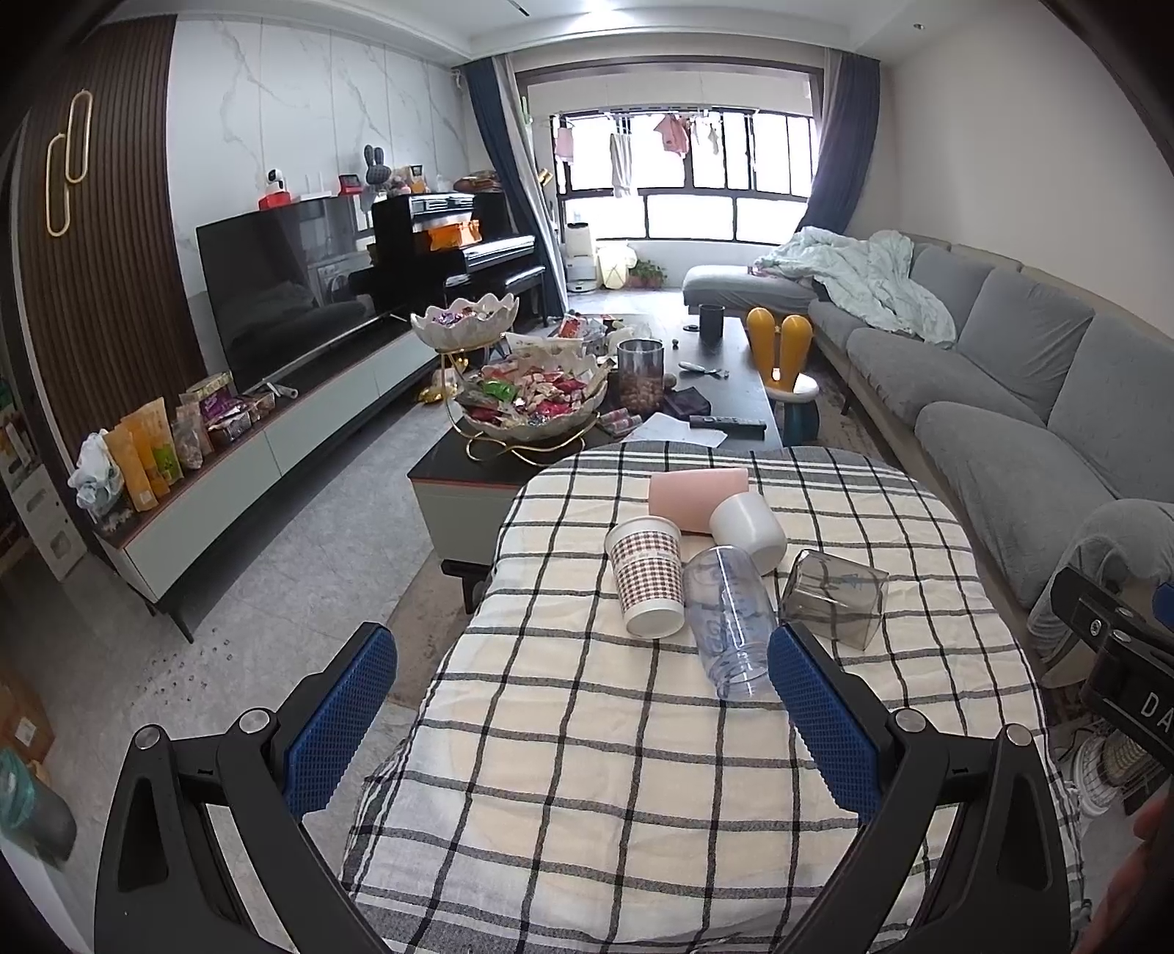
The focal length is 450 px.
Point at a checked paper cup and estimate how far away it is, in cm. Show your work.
Pixel: (648, 576)
Edge pixels: (639, 517), (652, 639)
Size in pixels = √((652 - 639)² + (639 - 517)²) = 123 px
Actual size ≈ 10.8 cm
Distance from the camera = focal length × actual size / size in pixels = 450 × 10.8 / 123 = 39.5 cm
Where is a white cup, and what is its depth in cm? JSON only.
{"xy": [750, 529], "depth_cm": 39.9}
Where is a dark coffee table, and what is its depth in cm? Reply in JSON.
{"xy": [741, 366], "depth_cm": 114.6}
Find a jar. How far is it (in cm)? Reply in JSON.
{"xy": [639, 375], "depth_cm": 88.1}
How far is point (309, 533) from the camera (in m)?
1.33
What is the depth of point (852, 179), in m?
2.13
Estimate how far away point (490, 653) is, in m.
0.37
